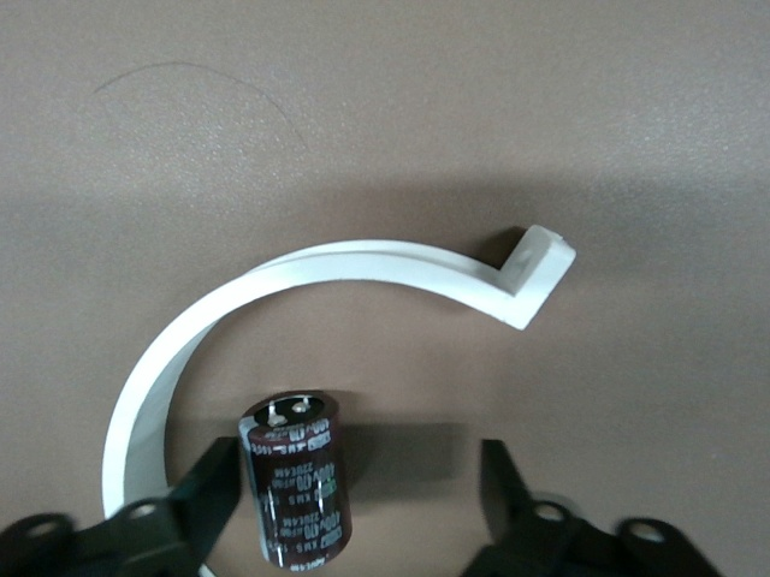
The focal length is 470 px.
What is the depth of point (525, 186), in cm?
14.2
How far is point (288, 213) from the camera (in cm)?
14.4
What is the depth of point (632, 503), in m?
0.16
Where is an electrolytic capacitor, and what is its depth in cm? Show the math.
Pixel: (297, 482)
Opposite edges: (250, 486), (346, 475)
Span in the image = √((346 - 250)² + (486 - 475)²) = 97 px
Real span ≈ 2.9 cm
Distance = focal length · real span / span in the image = 470 · 2.9 / 97 = 14.1 cm
